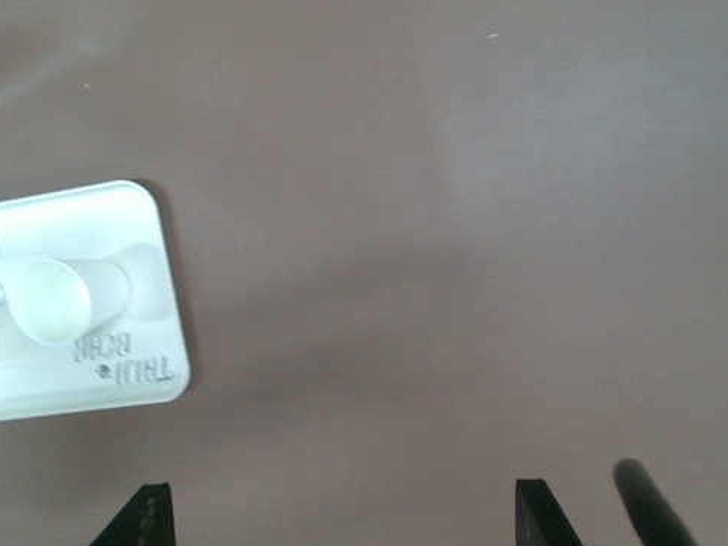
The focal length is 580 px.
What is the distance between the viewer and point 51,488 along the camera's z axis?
0.625m

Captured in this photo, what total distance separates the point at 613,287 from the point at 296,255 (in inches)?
11.36

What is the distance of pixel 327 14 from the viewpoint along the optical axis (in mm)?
517

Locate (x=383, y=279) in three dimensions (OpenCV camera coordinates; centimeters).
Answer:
(1.8, 0.6, 53.9)

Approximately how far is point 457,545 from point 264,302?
301 millimetres

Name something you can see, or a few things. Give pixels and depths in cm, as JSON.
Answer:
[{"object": "tray", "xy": [125, 225], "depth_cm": 56.9}]

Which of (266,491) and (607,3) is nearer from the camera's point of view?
(607,3)

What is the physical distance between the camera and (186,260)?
56.8 cm

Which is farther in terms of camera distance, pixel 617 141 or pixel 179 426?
pixel 179 426

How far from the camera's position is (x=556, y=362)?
1.713 ft

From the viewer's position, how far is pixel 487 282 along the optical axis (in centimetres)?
52.4

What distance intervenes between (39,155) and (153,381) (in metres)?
0.250

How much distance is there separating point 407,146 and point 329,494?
0.345 meters

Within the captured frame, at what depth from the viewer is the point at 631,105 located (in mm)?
486

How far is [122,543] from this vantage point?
121 millimetres

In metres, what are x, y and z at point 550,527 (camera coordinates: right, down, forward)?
(0.039, 0.054, 0.120)

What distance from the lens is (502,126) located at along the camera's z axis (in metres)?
0.505

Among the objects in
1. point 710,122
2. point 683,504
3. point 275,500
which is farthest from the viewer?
point 275,500
